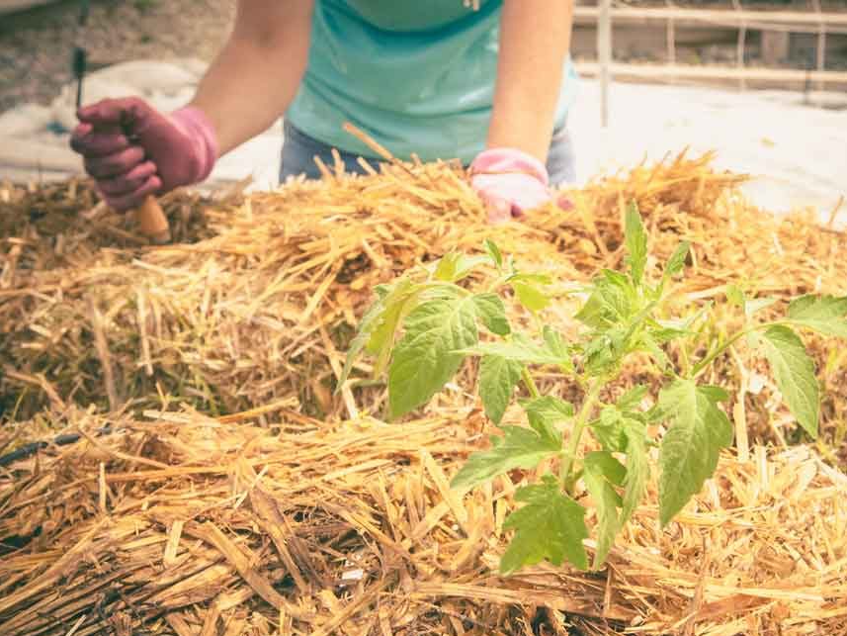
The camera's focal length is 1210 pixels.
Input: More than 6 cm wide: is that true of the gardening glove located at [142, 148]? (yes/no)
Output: Yes.
